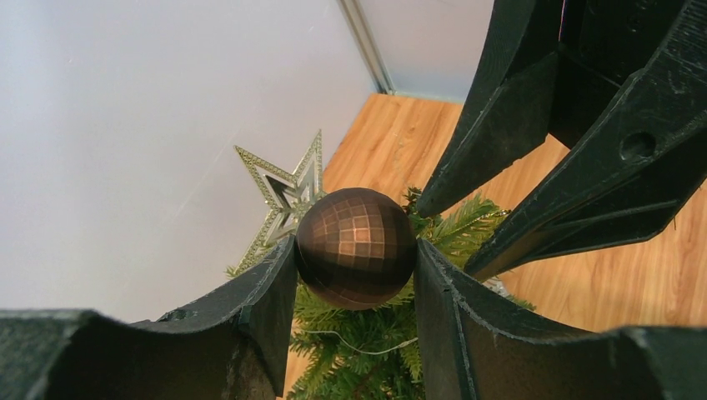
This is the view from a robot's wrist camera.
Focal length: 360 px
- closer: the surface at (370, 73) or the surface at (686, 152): The surface at (686, 152)
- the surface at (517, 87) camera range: 5.6 inches
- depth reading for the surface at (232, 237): 25.5 inches
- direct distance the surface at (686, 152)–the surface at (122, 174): 21.7 inches
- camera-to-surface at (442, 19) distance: 25.9 inches
